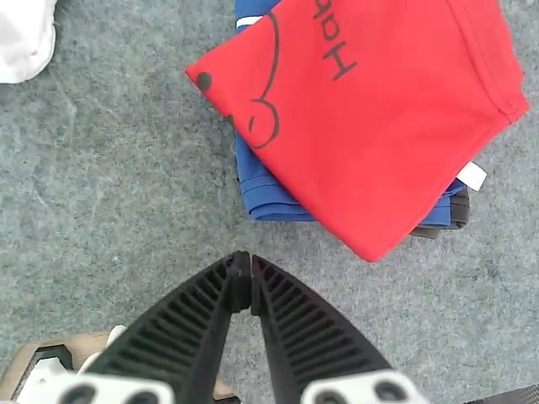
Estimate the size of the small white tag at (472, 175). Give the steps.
Actual size ≈ 1.5 cm
Opposite edges: (463, 168), (482, 183)
Size in the image = √((482 − 463)² + (183 − 168)²) = 24 px
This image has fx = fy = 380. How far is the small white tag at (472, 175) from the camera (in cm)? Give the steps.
Distance = focal length × actual size ÷ size in the image = 380 × 1.5 ÷ 24 = 23.8 cm
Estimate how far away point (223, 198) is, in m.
0.24
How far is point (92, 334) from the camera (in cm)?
22.3
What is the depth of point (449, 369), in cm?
29.6
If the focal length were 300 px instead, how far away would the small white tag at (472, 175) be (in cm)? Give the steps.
Distance = focal length × actual size ÷ size in the image = 300 × 1.5 ÷ 24 = 18.8 cm
